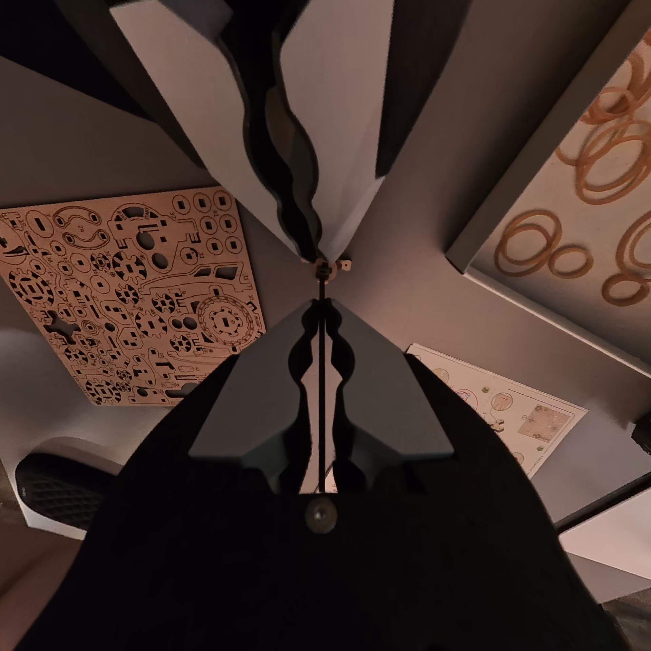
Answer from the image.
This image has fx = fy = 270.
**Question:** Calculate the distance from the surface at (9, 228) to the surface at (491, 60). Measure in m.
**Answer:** 0.279 m

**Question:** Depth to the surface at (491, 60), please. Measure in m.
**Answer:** 0.115 m

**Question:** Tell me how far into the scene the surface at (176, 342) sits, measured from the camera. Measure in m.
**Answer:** 0.205 m

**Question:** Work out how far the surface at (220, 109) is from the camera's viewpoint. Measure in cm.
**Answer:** 7.6 cm

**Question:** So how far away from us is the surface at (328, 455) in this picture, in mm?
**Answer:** 259 mm

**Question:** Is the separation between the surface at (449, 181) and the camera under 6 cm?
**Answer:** No

